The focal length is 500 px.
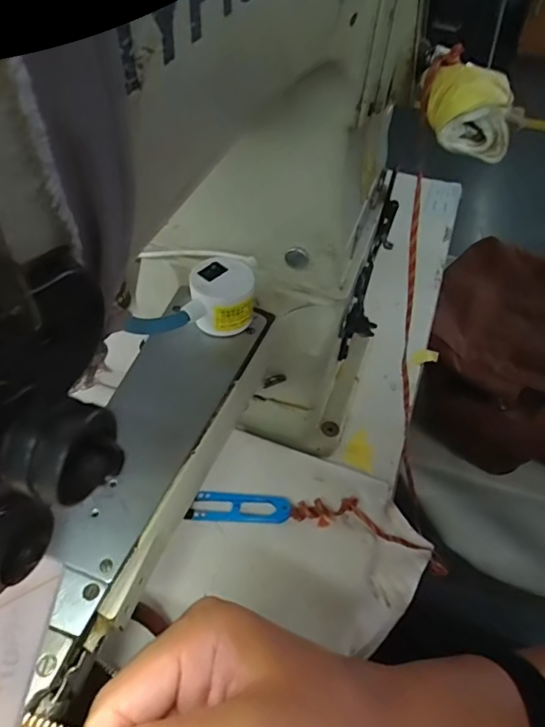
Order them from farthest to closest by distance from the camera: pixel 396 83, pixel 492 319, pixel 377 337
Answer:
pixel 492 319 > pixel 377 337 > pixel 396 83

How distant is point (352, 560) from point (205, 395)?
0.172m

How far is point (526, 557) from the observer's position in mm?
765

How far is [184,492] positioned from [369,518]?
17.2 centimetres

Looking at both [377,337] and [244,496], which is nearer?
[244,496]

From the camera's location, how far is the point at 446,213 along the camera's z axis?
650 millimetres

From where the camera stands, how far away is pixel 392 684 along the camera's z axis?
0.682 feet

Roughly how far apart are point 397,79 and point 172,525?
0.826 ft

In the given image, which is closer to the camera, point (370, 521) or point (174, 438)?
point (174, 438)

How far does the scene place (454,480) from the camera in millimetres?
665

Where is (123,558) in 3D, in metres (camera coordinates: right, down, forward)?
(-0.064, 0.084, 0.216)

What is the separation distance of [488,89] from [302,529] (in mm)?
283

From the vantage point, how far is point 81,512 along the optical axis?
225 mm

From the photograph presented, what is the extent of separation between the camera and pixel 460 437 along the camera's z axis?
0.654 meters

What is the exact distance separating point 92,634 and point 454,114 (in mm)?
272

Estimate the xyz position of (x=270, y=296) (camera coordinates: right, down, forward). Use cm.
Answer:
(-0.1, -4.3, 32.0)

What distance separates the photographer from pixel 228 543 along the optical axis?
1.172 ft

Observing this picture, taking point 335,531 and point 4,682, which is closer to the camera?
point 4,682

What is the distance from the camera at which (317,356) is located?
337 millimetres

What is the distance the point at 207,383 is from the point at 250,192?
0.112 meters

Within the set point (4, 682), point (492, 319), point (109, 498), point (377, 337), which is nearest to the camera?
point (4, 682)

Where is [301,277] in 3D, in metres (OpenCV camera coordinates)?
(0.018, -0.054, 0.316)

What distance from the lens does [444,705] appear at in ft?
0.692
